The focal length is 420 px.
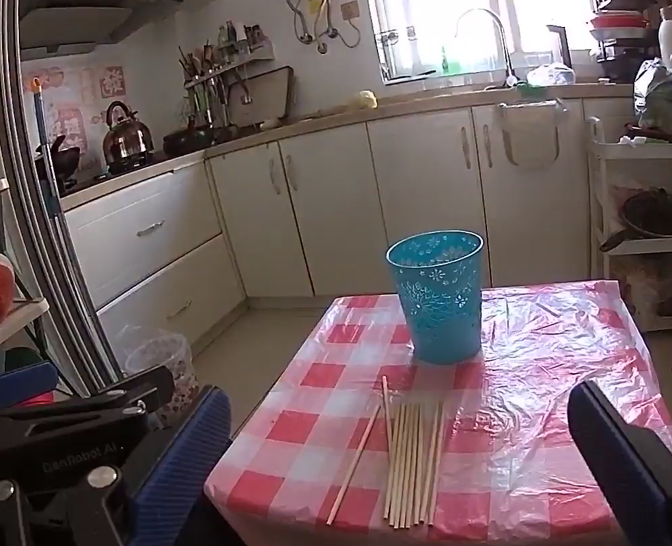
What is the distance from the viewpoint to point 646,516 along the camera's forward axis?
59 millimetres

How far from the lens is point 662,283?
96.2cm

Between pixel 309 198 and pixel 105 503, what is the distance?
157.2 centimetres

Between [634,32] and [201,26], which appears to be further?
[201,26]

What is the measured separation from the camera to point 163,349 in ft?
4.031

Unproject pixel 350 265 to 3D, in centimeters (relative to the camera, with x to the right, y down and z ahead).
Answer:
(5.9, -2.9, 165.3)

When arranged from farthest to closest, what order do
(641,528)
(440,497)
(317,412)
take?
(317,412)
(440,497)
(641,528)

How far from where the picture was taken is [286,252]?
174.7cm

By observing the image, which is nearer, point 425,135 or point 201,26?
point 425,135

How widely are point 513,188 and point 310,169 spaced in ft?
2.464

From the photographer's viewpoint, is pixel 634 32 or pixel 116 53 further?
pixel 116 53

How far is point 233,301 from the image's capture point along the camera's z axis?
186.4 cm

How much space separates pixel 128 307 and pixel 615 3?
2.119 meters

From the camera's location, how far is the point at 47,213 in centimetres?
61.1

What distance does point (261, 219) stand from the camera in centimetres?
172.9

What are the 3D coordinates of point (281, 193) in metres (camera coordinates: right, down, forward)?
(-0.224, -0.317, 1.641)

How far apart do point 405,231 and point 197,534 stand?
50.34 inches

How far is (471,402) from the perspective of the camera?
0.470m

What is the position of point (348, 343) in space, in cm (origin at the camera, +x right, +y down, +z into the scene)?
(2.0, 11.5, 67.1)

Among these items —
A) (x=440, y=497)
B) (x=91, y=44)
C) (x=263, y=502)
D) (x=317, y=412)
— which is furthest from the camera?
(x=91, y=44)

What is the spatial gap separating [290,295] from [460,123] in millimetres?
1021

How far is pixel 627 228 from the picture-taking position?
39.10 inches

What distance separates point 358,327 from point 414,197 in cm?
84.0
